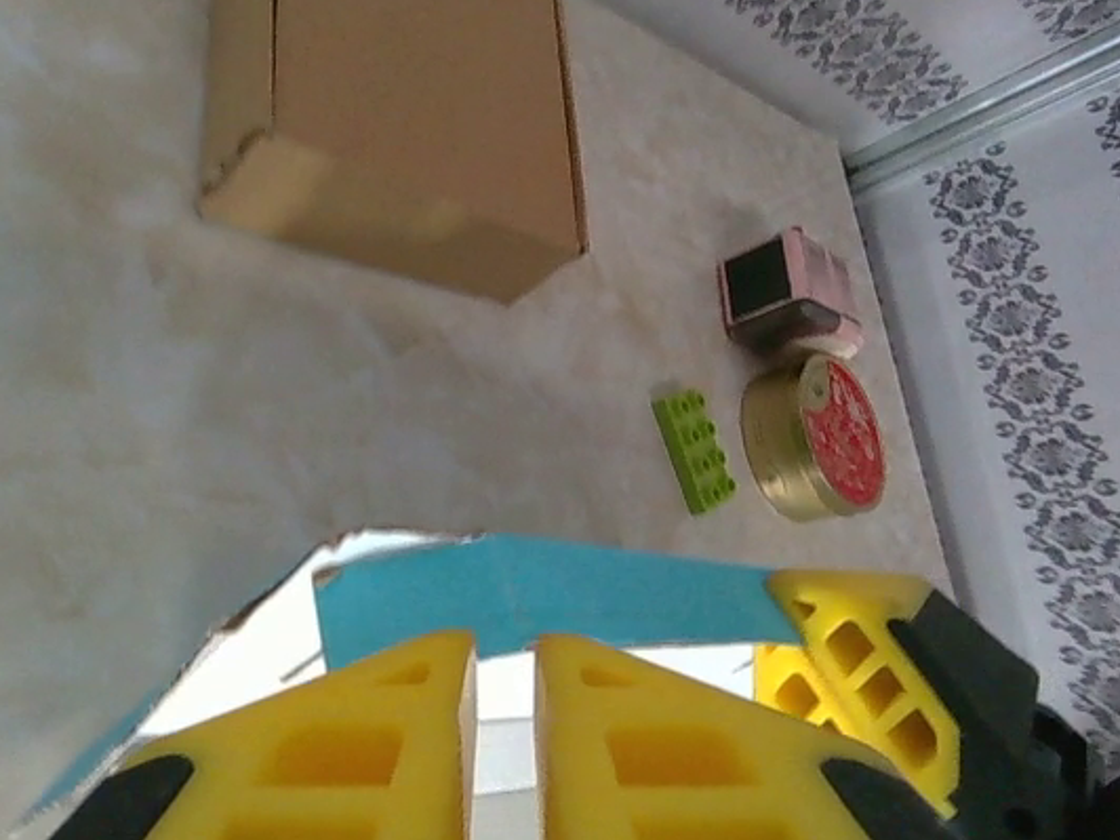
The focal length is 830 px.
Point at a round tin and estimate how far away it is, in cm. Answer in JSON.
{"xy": [811, 428], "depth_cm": 46.7}
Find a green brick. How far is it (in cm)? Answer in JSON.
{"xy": [697, 460], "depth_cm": 43.2}
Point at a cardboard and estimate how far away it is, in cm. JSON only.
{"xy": [390, 116], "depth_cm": 30.0}
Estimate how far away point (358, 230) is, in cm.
31.4
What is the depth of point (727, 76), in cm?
65.3
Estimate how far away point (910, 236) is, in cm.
76.3
